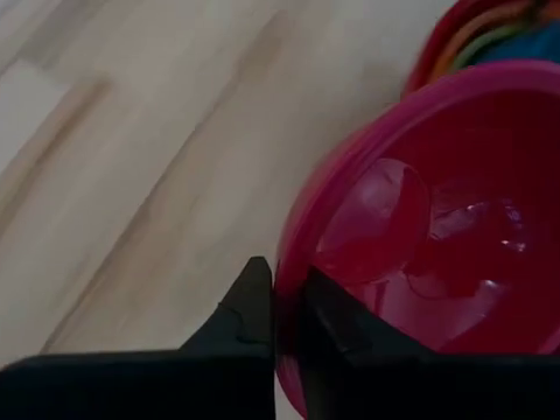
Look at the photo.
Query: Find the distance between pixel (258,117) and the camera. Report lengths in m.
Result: 0.319m from the camera.
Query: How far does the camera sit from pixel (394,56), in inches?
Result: Approximately 14.5in.
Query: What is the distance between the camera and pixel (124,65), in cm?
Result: Approximately 29.2cm.
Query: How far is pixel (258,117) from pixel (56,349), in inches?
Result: approx 9.2in
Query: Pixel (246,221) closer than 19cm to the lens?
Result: Nope
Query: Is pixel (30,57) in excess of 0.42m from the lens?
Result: Nope
